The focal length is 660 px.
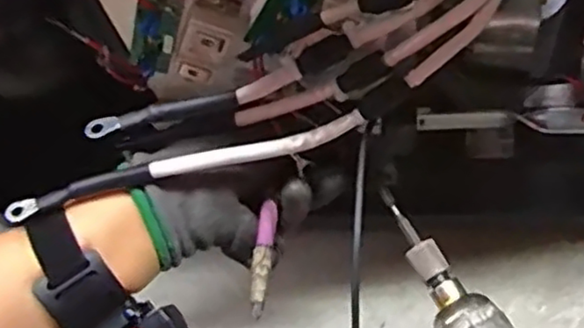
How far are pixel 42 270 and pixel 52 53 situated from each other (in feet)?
0.595

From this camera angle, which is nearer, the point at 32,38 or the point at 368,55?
the point at 368,55

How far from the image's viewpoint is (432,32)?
33.7 cm

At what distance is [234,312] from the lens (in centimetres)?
48.6

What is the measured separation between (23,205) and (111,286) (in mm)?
62

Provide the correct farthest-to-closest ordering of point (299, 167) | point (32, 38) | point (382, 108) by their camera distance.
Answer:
point (32, 38), point (299, 167), point (382, 108)

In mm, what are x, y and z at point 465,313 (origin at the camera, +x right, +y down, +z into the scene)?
(94, 81, 346)

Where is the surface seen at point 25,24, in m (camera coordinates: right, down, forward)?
(-0.170, -0.091, 0.453)

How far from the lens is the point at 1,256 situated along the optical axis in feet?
1.169

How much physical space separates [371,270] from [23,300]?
0.756 feet

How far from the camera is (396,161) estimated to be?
518mm

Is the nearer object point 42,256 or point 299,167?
point 42,256

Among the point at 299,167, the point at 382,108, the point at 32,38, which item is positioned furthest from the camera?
the point at 32,38

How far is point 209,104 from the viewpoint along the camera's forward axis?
1.137 feet

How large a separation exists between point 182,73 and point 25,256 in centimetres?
14.8

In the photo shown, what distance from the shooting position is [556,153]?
48.7 cm

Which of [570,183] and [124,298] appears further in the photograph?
[570,183]

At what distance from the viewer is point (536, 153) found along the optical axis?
1.625 ft

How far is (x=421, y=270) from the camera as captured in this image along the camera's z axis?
368 millimetres

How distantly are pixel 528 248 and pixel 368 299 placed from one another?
124 millimetres

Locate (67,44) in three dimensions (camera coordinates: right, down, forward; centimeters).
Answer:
(-15.1, -8.2, 47.2)

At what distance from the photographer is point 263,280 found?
36.3 cm

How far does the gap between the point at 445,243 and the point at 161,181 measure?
0.746ft
